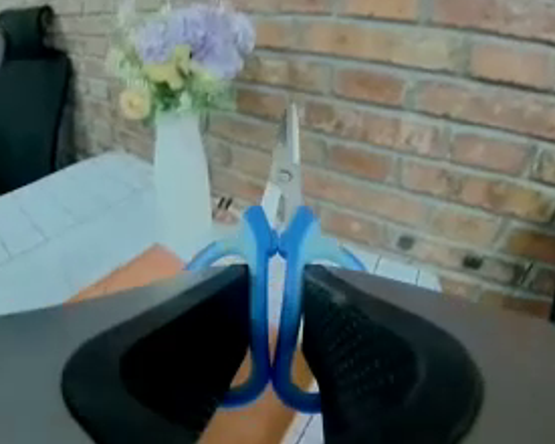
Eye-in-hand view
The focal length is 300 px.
* **point 194,93 depth estimate (mm):** 322
* **camera range to point 372,249 (mm):** 521
* **point 493,15 camera depth (mm):** 258
* **camera-to-point 440,241 distance (mm):** 455
